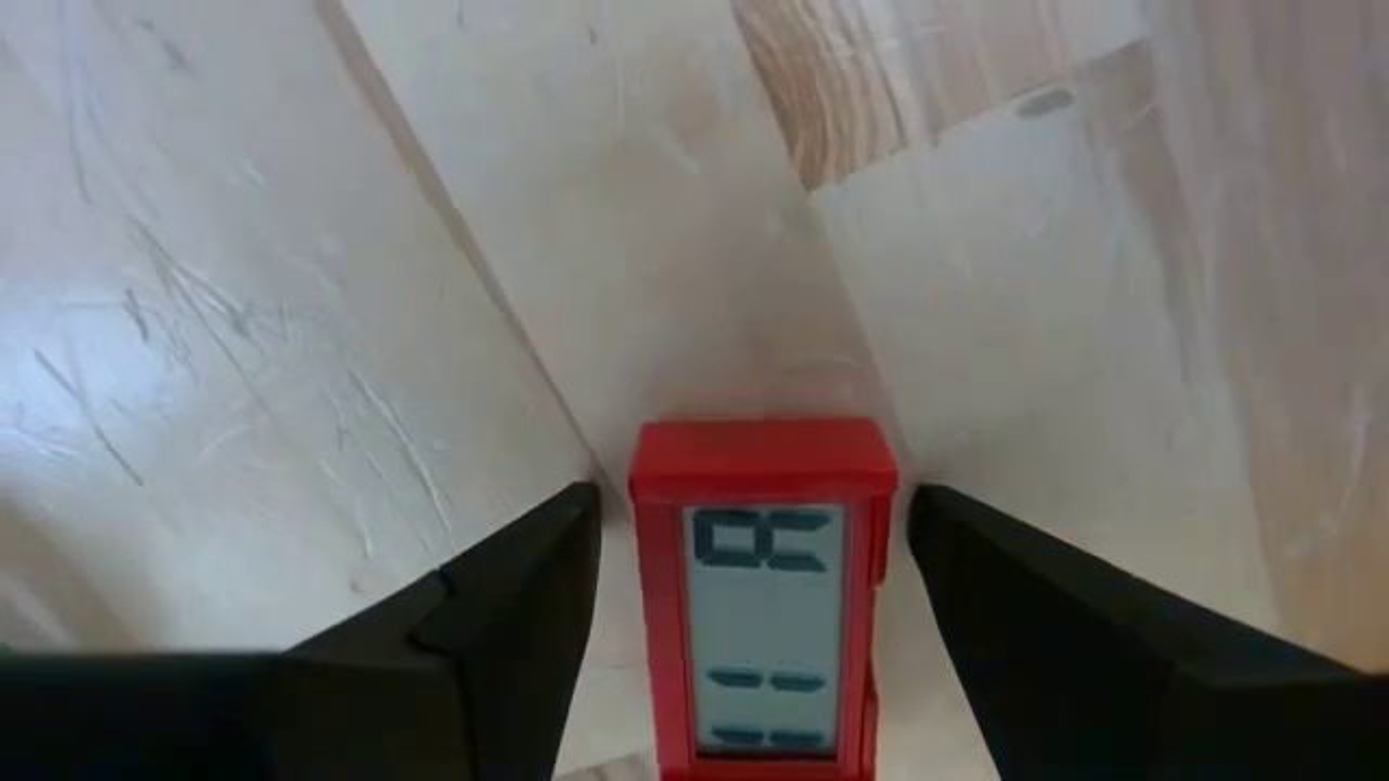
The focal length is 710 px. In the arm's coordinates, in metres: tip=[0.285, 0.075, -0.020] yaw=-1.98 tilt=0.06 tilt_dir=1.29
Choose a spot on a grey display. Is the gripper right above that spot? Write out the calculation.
Grey display: at (765, 549)
Spot straight below the gripper: (763, 513)
Gap right in the image ≈ 0.000 m
Gap up in the image ≈ 0.005 m, after correcting for the viewing angle (in raw pixels, the point is below the landing spot)
Image right, in the arm's axes = (cos(yaw), sin(yaw)) = (cos(-1.98), sin(-1.98)) = (-0.398, -0.917)
Image up, in the arm's axes = (-sin(yaw), cos(yaw)) = (0.917, -0.398)
Move = gap right × image right + gap up × image up = 0.000 × (-0.398, -0.917) + 0.005 × (0.917, -0.398) = (0.005, -0.002) m
Goal = tip + move = (0.285, 0.075) + (0.005, -0.002) = (0.290, 0.073) m
Distance to move = √(0.005² + (-0.002)²) = 0.005 m
Lined up (within 0.02 m)? 0.005 < 0.02, so yes
